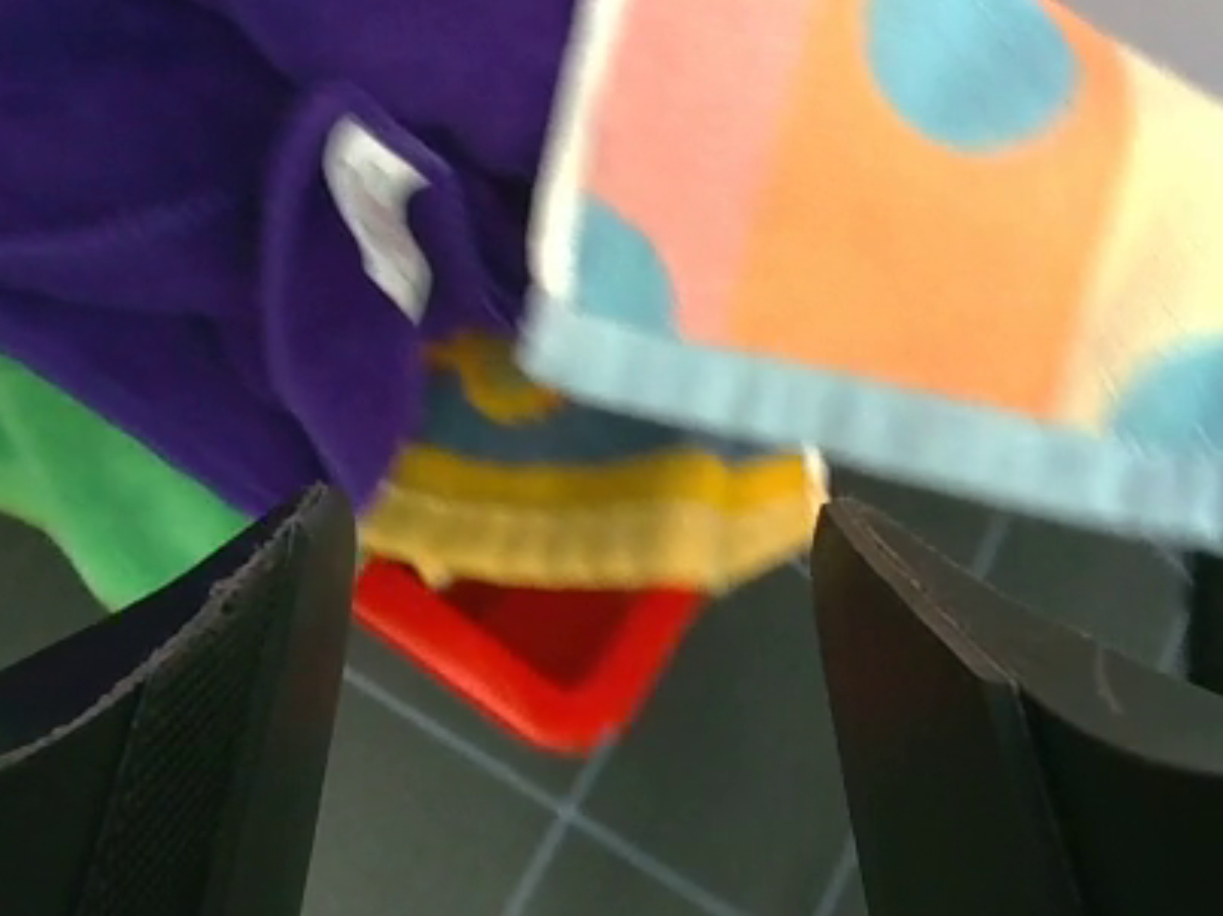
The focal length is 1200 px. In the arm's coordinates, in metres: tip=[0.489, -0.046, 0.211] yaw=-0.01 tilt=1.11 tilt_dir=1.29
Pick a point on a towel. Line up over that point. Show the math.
Towel: at (872, 213)
Where the gripper would land: (231, 561)
Gap right in the picture ≈ 0.064 m
Gap up in the picture ≈ 0.057 m
Picture right, in the arm's axes = (cos(yaw), sin(yaw)) = (cos(-0.01), sin(-0.01)) = (1.000, -0.010)
Picture up, in the arm's axes = (-sin(yaw), cos(yaw)) = (0.010, 1.000)
Move = gap right × picture right + gap up × picture up = 0.064 × (1.000, -0.010) + 0.057 × (0.010, 1.000) = (0.065, 0.056) m
Goal = tip + move = (0.489, -0.046) + (0.065, 0.056) = (0.554, 0.010) m
Distance to move = √(0.065² + 0.056²) = 0.086 m
Lined up to begin with (within 0.02 m)? 0.086 ≥ 0.02, so no
